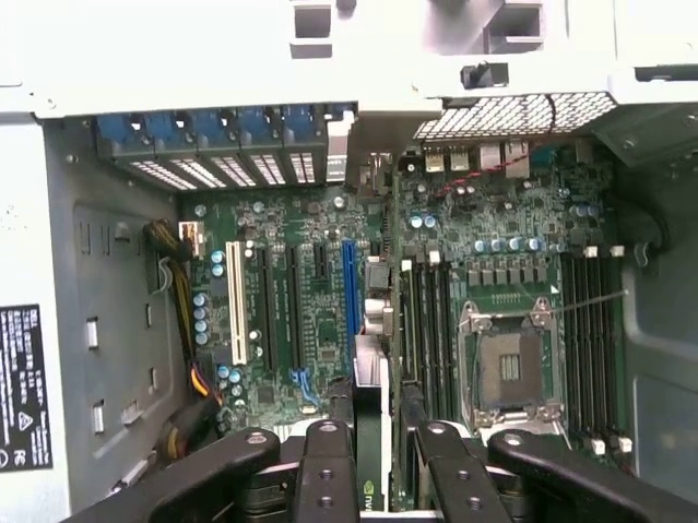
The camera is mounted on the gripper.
Estimate the real-world distance between pixel (x=131, y=414) and pixel (x=341, y=467).
18.2 centimeters
Find the distance between pixel (x=131, y=414) and the camera.
22.3 centimeters
depth check: pixel (x=38, y=335) vs pixel (x=248, y=150), which is farther
pixel (x=248, y=150)
Find the distance between pixel (x=49, y=479) and the camera.
16.5 centimeters
So how far away from us is pixel (x=341, y=467) in this picture?
8.6 centimeters
the depth at pixel (x=267, y=336)?
30.6 centimeters
What's the as-the-crow-flies distance from pixel (x=38, y=335) to pixel (x=267, y=336)?
15.6 centimeters
Measure the straight-line distance from pixel (x=375, y=380) to pixel (x=248, y=150).
13.0 centimeters
